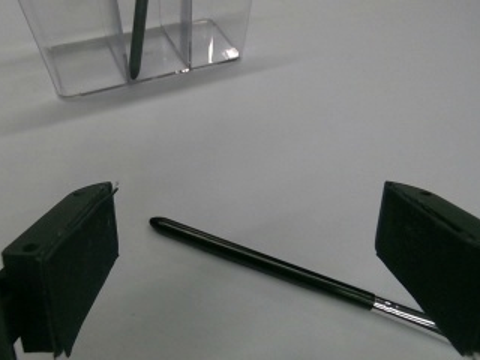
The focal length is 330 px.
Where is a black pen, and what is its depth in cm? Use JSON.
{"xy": [170, 228], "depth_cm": 14.8}
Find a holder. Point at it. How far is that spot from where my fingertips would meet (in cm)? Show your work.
Where the fingertips would meet: pixel (243, 198), depth ≈ 11.2 cm
Holder: pixel (81, 27), depth ≈ 16.6 cm
Ahead = object depth - fingertip depth = 16.6 - 11.2 = 5.4 cm
Right of the fingertips ≈ -7.8 cm
Down from the fingertips ≈ -8.5 cm
Total distance = √(ahead² + right² + down²) = √(5.4² + (-7.8)² + (-8.5)²) = 12.7 cm
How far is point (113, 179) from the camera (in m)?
0.166
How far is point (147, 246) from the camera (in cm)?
14.6
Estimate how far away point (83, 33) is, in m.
0.169
